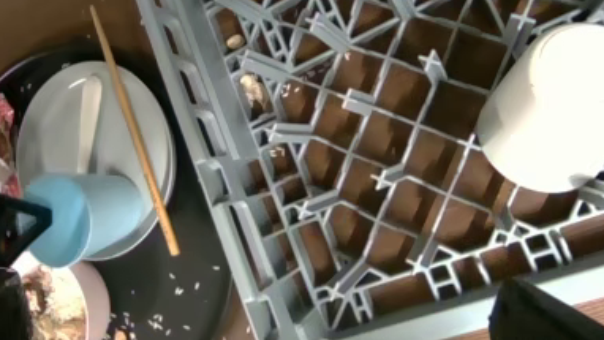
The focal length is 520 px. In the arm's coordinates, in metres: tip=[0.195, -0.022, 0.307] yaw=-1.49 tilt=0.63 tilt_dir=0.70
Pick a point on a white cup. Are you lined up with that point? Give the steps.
White cup: at (566, 103)
Going straight down, the gripper lands at: (417, 192)
Offset right in the image ≈ 0.083 m
Offset up in the image ≈ 0.054 m
Image right, in the arm's axes = (cos(yaw), sin(yaw)) = (cos(-1.49), sin(-1.49)) = (0.081, -0.997)
Image up, in the arm's axes = (-sin(yaw), cos(yaw)) = (0.997, 0.081)
Move = offset right · image right + offset up · image up = 0.083 · (0.081, -0.997) + 0.054 · (0.997, 0.081) = (0.061, -0.078) m
Goal = tip + move = (0.195, -0.022) + (0.061, -0.078) = (0.256, -0.100) m
Length of the move = √(0.061² + (-0.078)²) = 0.099 m
Lined up (within 0.02 m)? 0.099 ≥ 0.02, so no
